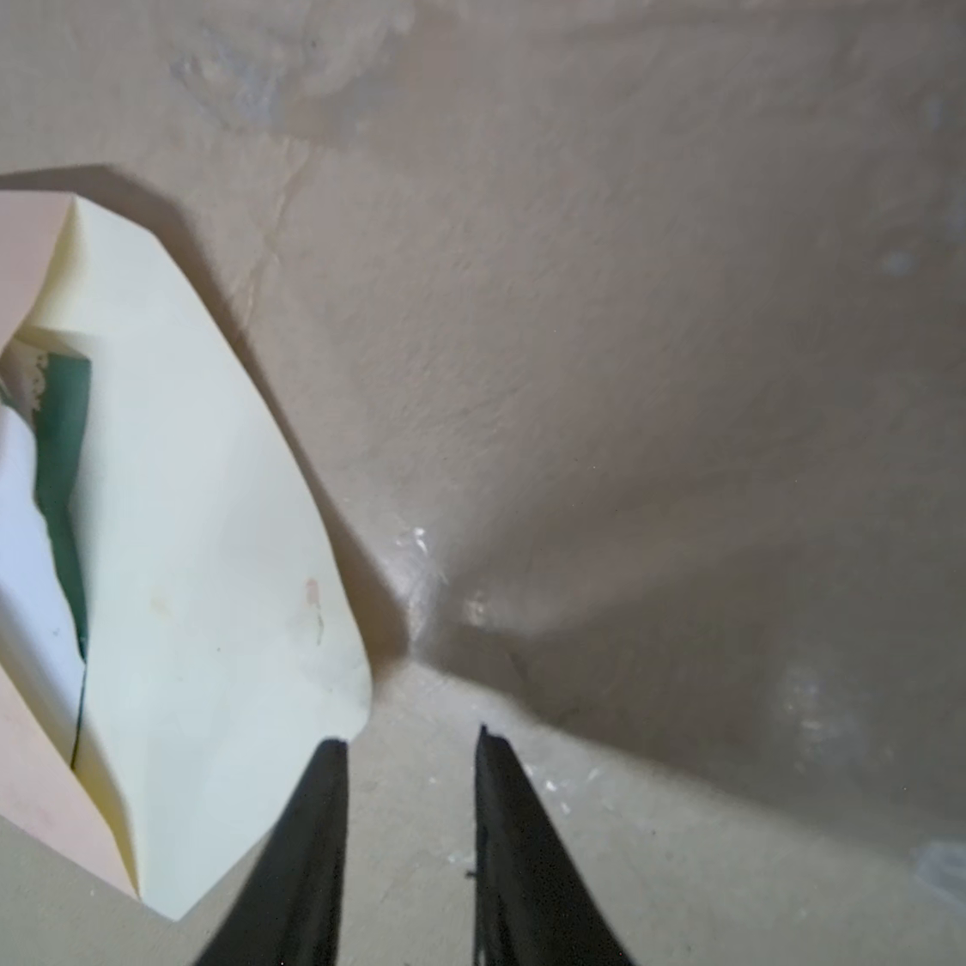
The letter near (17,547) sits 4.4 in from the gripper's fingertips.
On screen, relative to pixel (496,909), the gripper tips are higher.
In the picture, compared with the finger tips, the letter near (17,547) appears higher.
